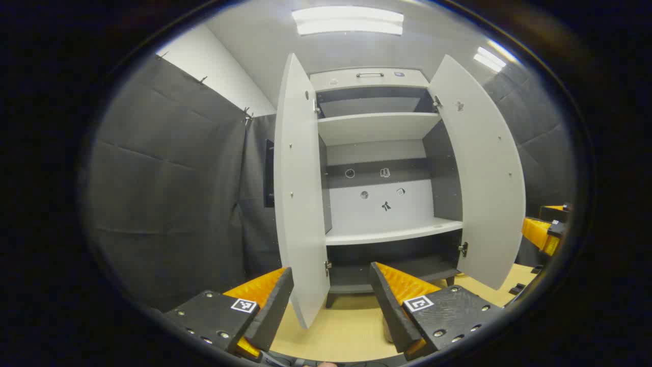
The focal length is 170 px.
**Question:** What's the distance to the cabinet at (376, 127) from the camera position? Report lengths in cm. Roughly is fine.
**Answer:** Approx. 59 cm

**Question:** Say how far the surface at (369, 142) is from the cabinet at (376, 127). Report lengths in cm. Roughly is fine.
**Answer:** Approx. 16 cm

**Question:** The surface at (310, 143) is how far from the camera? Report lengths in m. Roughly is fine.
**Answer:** Approx. 0.42 m

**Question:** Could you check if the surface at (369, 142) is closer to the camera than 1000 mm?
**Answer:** Yep

